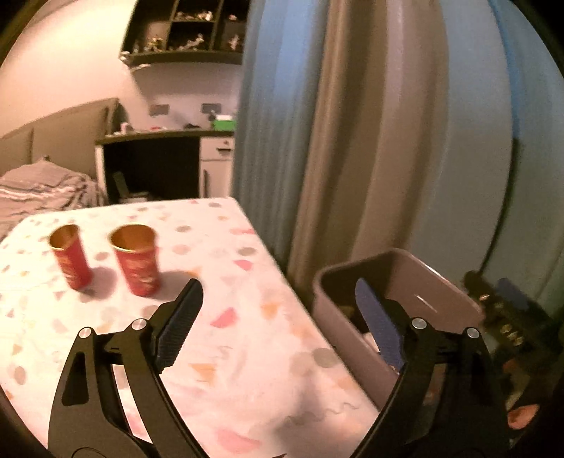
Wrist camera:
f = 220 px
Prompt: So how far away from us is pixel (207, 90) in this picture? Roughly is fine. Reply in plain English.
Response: About 1.5 m.

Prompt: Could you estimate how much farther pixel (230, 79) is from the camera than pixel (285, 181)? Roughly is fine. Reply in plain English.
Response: 0.9 m behind.

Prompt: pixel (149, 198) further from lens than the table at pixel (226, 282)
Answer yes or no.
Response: Yes

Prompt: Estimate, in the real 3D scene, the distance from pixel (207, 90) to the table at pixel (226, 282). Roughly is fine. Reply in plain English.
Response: About 1.8 m, straight-line.

